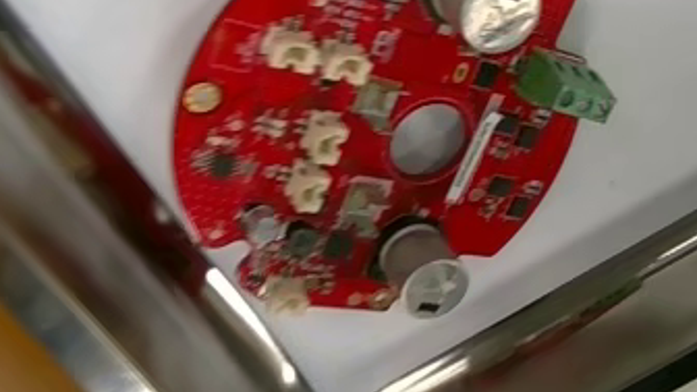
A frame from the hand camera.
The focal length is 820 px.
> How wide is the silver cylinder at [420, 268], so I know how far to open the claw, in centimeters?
That'd be about 1.4 cm.
